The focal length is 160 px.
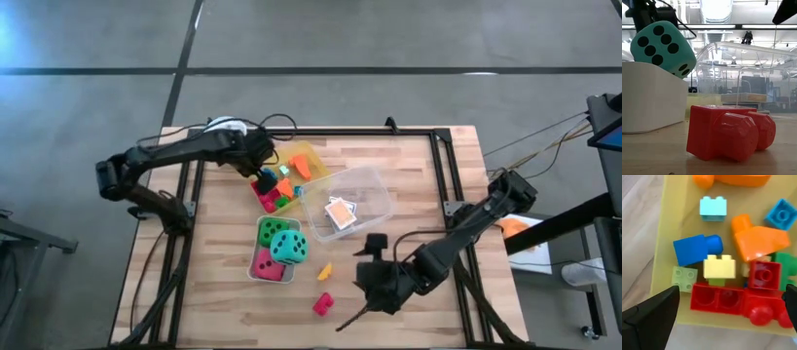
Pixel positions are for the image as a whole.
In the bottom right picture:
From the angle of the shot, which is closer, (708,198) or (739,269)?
(708,198)

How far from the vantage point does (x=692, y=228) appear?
0.751 ft

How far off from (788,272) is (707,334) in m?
0.146

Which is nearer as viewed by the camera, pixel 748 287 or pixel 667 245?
pixel 748 287

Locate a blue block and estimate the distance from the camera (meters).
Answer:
[694,250], 0.197 meters

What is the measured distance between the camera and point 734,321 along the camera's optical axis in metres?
0.234

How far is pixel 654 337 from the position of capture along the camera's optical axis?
0.074 m

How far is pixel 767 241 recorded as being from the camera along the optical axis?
19.2 cm

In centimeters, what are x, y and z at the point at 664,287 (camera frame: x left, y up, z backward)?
(6.6, -3.7, -23.4)

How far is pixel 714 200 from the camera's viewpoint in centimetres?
19.3

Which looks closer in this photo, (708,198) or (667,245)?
(708,198)

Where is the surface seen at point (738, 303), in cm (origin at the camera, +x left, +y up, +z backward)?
(-3.6, -5.1, -19.2)

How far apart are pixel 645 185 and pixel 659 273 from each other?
128mm

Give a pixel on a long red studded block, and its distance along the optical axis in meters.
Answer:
[728, 301], 0.197 meters

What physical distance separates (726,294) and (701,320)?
68 millimetres

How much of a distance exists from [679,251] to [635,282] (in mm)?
91

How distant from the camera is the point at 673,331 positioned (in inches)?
9.34

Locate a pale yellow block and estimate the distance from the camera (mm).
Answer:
(720, 266), 166 mm

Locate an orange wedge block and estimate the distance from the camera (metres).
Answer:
(759, 240), 0.192 metres

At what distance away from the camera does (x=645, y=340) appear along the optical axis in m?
0.067

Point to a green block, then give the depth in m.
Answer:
[785,265], 0.194 m

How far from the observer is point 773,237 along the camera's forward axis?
192 mm
